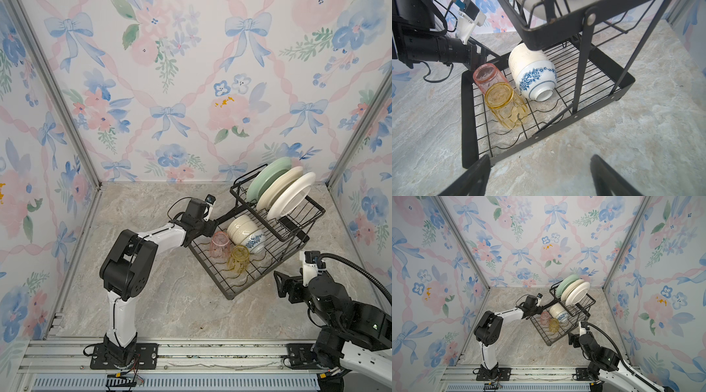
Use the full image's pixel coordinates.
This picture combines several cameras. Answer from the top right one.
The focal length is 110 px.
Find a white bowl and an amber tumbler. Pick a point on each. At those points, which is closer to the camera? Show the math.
White bowl: pixel (536, 79), depth ≈ 25.8 cm
Amber tumbler: pixel (504, 105), depth ≈ 22.6 cm
Compare the depths: 22.6 < 25.8
Closer: amber tumbler
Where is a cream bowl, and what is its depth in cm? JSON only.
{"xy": [524, 57], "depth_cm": 27.1}
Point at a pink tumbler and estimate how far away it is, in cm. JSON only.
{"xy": [487, 74], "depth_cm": 27.3}
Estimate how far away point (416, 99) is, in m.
0.453
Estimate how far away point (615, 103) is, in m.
0.295
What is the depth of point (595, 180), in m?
0.086
